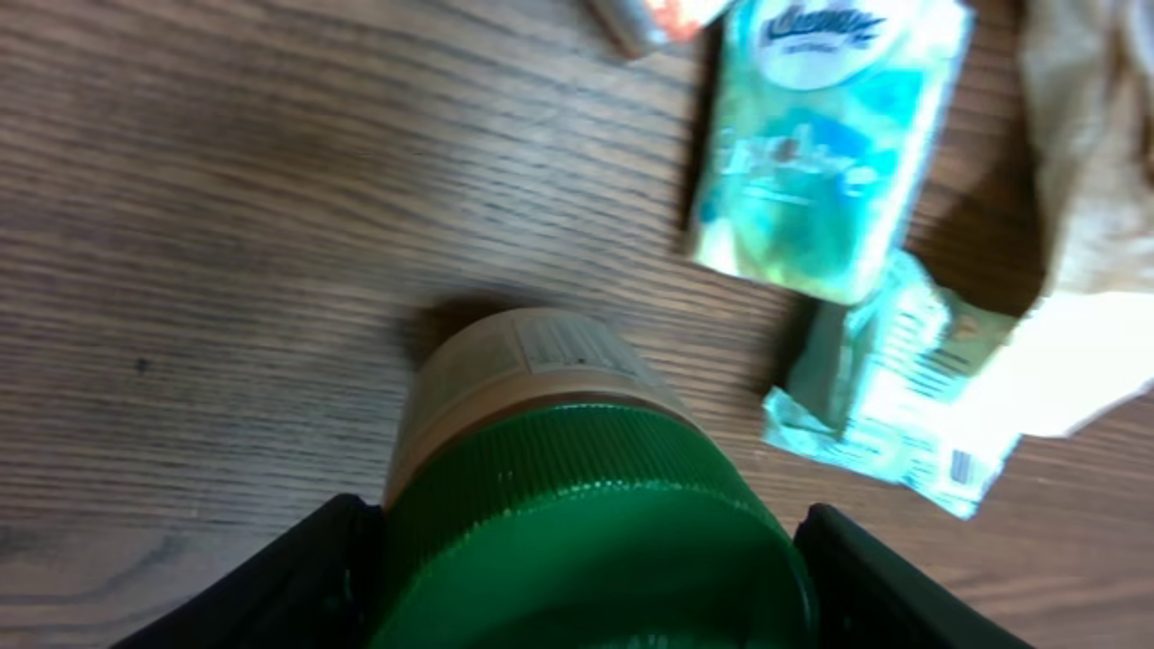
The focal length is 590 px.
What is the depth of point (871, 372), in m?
0.168
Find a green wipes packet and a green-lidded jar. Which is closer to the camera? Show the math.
Green wipes packet: at (839, 65), depth ≈ 13.9 cm
Green-lidded jar: at (583, 532), depth ≈ 7.2 cm
Compare the depths: 7.2 < 13.9
Closer: green-lidded jar
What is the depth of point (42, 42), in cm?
13.5
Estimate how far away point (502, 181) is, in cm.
16.7
